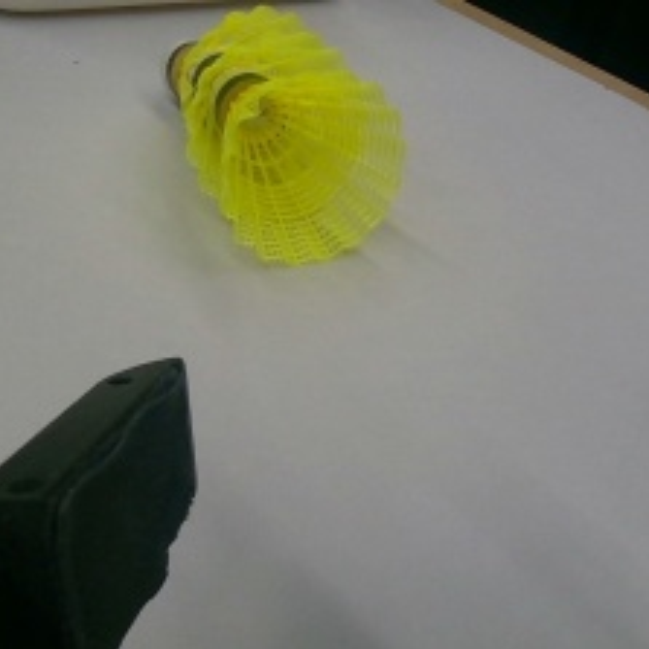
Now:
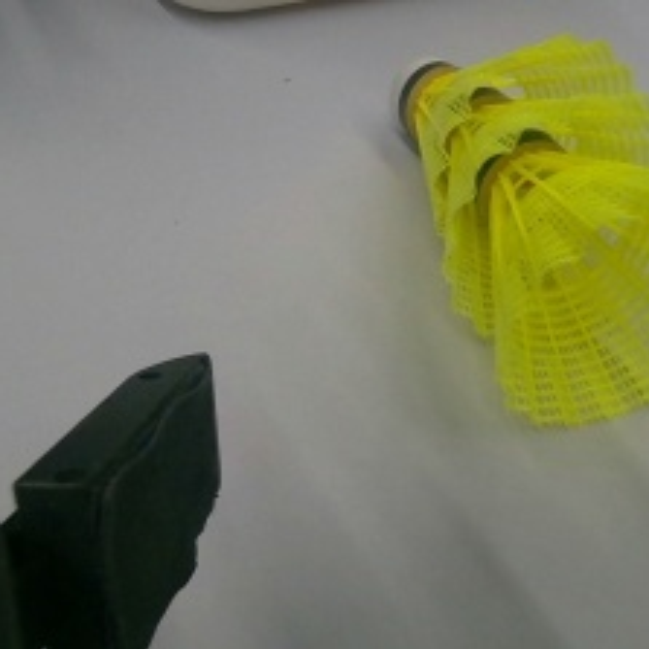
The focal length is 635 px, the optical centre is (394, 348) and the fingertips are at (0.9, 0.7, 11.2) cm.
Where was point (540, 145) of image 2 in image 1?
[255, 81]
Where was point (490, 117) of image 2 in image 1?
[219, 58]
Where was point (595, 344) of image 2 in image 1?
[309, 218]
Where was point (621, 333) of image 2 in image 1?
[327, 209]
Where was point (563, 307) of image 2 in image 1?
[286, 194]
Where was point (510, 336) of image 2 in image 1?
[245, 211]
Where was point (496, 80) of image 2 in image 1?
[222, 45]
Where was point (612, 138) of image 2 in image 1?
[302, 72]
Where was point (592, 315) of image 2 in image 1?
[306, 199]
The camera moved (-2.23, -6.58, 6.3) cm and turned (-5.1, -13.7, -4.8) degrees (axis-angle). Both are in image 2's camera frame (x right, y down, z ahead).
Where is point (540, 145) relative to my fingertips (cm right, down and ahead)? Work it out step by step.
Match in image 1: (255, 81)
Lens distortion: small
Without the rotation = (255, 81) rotated by (5.1, 13.7, 4.8) degrees = (432, 13)
Parallax in y = 13 - 145 = -132 px
Pixels from centre = 13 - 348 = -335 px
Depth = (focal length × move down - pixels from centre × move ahead) / parallax = (635 × (-6.58) - (-335) × 6.3) / (-132) = (-4178.3 - (-2110.5)) / (-132) = -2067.8 / (-132) = 15.7 cm
Right of the camera = (x - centre x) × depth / focal length = (540 - 394) × 15.7 / 635 = 3.6 cm
Down from the camera = (y - centre y) × depth / focal length = (145 - 348) × 15.7 / 635 = -5.0 cm
Offset = (right, down, depth) - fingertips = (3.6, -5.0, 15.7) - (0.9, 0.7, 11.2) = (2.7, -5.7, 4.5) cm
Between the fingers? no
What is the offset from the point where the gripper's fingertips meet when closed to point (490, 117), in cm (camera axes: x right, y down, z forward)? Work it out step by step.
Match in image 1: (219, 58)
Lens distortion: small
Without the rotation = (219, 58) rotated by (5.1, 13.7, 4.8) degrees = (398, -10)
Parallax in y = -10 - 117 = -127 px
Pixels from centre = -10 - 348 = -358 px
Depth = (focal length × move down - pixels from centre × move ahead) / parallax = (635 × (-6.58) - (-358) × 6.3) / (-127) = (-4178.3 - (-2255.4)) / (-127) = -1922.9 / (-127) = 15.1 cm
Right of the camera = (x - centre x) × depth / focal length = (490 - 394) × 15.1 / 635 = 2.3 cm
Down from the camera = (y - centre y) × depth / focal length = (117 - 348) × 15.1 / 635 = -5.5 cm
Offset = (right, down, depth) - fingertips = (2.3, -5.5, 15.1) - (0.9, 0.7, 11.2) = (1.4, -6.2, 3.9) cm
Between the fingers? no
